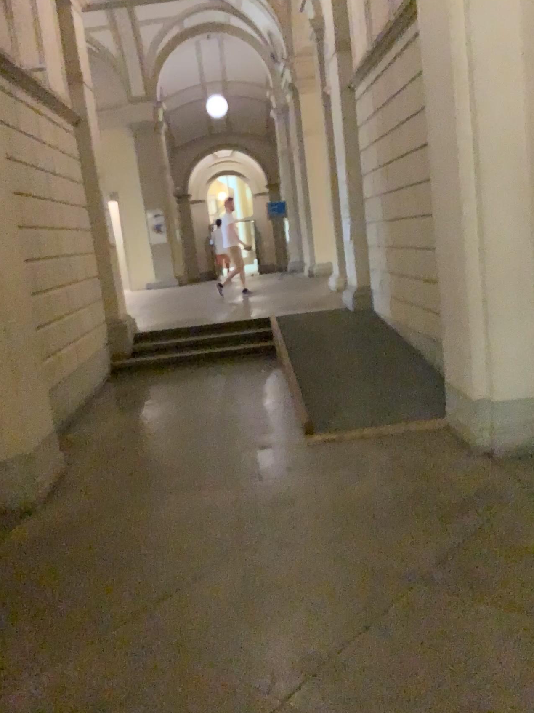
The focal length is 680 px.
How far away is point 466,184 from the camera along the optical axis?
152 inches

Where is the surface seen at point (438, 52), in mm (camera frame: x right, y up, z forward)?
(988, 1757, 3896)

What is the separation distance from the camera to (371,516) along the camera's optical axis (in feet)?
11.2

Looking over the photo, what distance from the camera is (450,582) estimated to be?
271 centimetres

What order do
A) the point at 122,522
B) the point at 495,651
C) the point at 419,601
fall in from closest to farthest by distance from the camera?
1. the point at 495,651
2. the point at 419,601
3. the point at 122,522

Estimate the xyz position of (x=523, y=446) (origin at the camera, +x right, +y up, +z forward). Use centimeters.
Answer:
(153, -54, 406)

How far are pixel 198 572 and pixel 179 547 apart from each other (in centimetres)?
31

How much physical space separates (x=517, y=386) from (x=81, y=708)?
2.89 m

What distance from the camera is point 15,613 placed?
287cm

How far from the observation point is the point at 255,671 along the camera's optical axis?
2.31 meters

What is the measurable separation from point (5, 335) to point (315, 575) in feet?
7.57

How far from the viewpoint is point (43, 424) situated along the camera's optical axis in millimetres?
4285

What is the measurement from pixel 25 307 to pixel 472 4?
3.12 m

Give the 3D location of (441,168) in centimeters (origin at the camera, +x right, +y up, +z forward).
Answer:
(102, 109, 394)

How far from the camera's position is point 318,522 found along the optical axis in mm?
3419

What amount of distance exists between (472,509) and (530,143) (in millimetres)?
1968

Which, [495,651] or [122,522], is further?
[122,522]

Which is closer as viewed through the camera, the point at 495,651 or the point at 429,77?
the point at 495,651

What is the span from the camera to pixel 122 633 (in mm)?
2631

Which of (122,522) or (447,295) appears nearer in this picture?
(122,522)

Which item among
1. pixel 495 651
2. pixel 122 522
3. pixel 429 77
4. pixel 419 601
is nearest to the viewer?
pixel 495 651

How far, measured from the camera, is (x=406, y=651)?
2.32 metres

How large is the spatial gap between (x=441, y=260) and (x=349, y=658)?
8.34 ft
